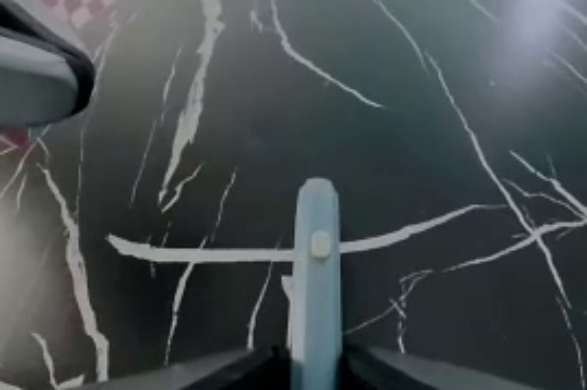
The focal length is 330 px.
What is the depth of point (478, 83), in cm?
19.0
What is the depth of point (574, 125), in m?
0.164
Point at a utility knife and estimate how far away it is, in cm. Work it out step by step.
Position in the image: (313, 338)
Edge pixels: (286, 338), (341, 338)
Apparent size = 341 - 286 = 55 px
True size ≈ 1.8 cm
Depth = focal length · true size / apparent size = 330 · 1.8 / 55 = 10.8 cm
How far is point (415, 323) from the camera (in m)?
0.116
